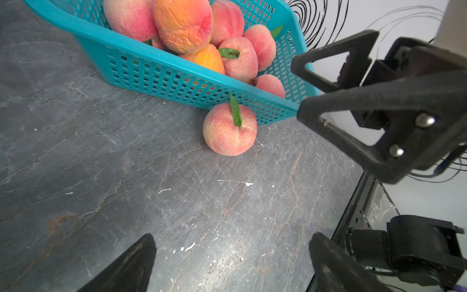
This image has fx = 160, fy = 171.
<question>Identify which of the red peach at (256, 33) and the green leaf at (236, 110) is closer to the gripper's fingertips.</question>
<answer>the green leaf</answer>
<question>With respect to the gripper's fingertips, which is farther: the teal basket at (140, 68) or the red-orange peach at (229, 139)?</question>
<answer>the teal basket</answer>
